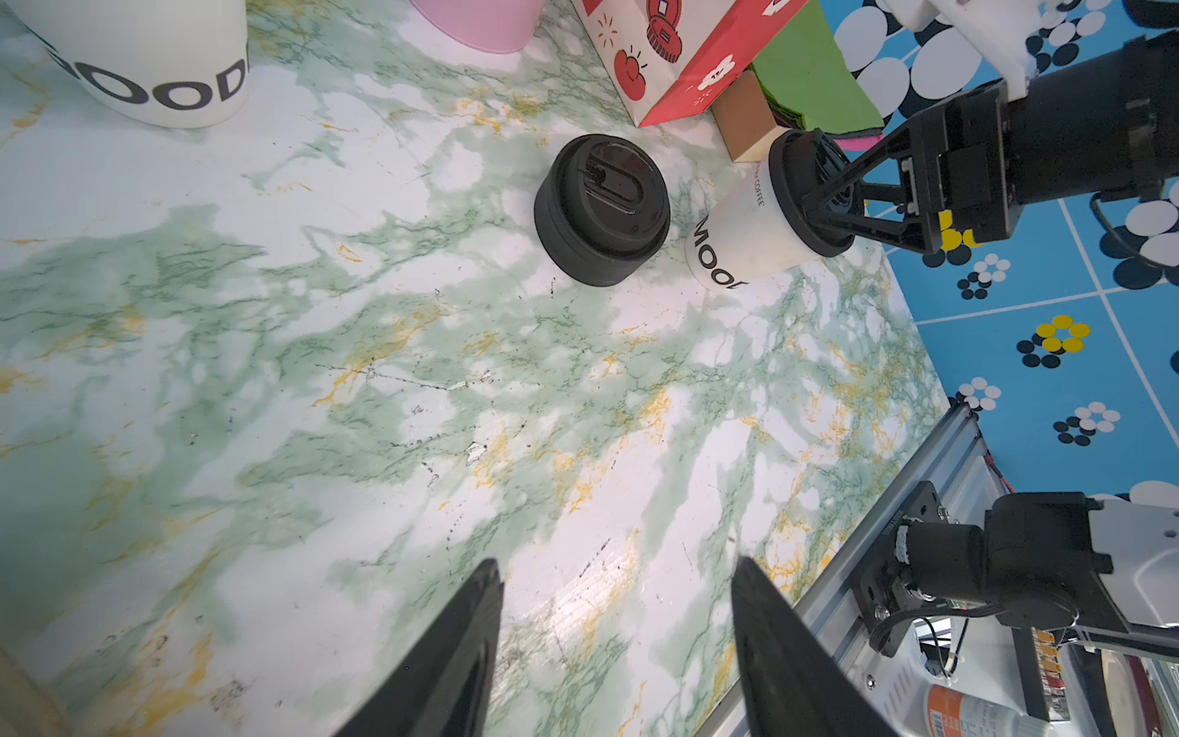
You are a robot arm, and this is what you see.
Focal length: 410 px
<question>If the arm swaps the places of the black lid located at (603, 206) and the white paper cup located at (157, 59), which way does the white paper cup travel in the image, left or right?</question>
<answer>right</answer>
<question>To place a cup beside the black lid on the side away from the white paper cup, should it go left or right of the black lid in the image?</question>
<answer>right</answer>
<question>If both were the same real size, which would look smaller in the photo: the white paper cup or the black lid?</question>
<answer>the black lid</answer>
